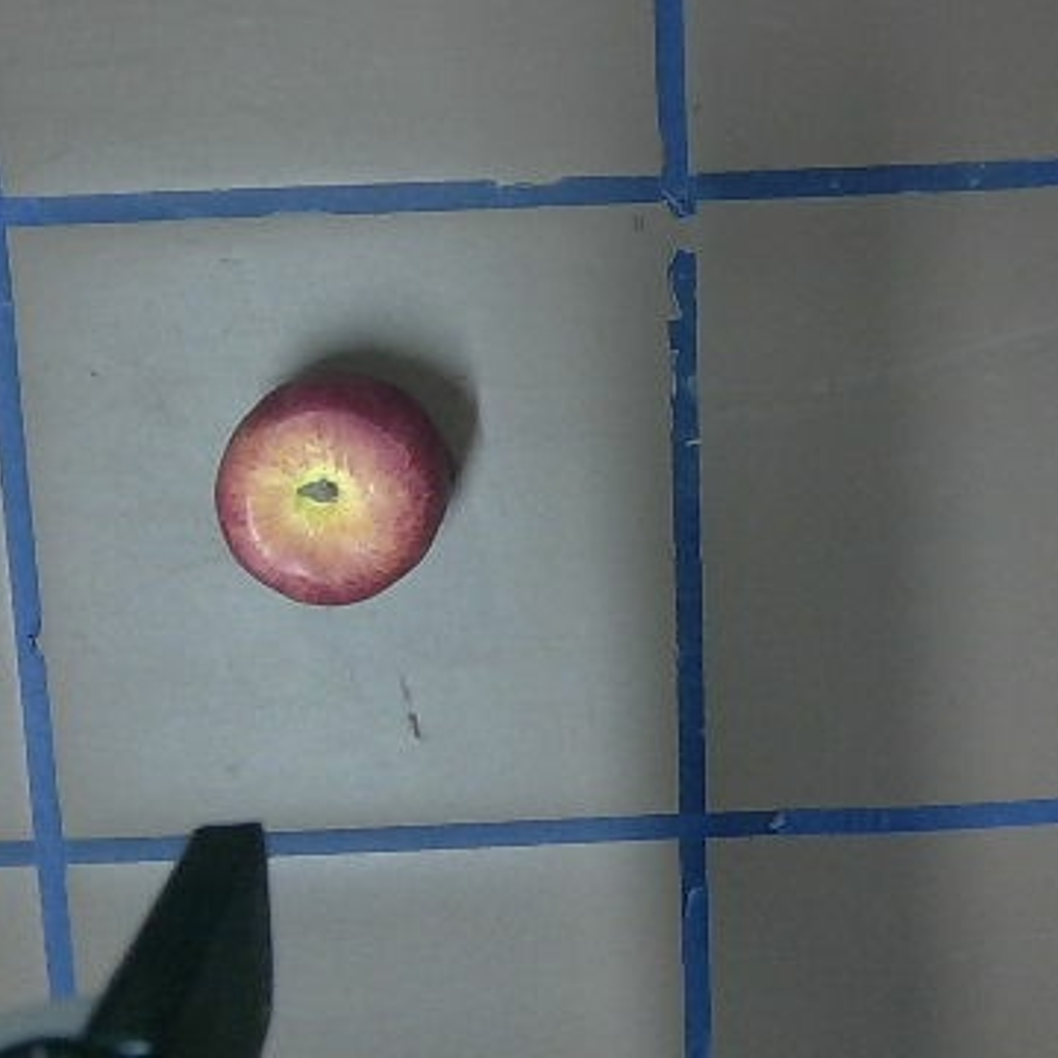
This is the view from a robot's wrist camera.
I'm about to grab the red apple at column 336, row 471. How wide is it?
75 millimeters

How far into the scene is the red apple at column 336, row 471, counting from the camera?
426 millimeters

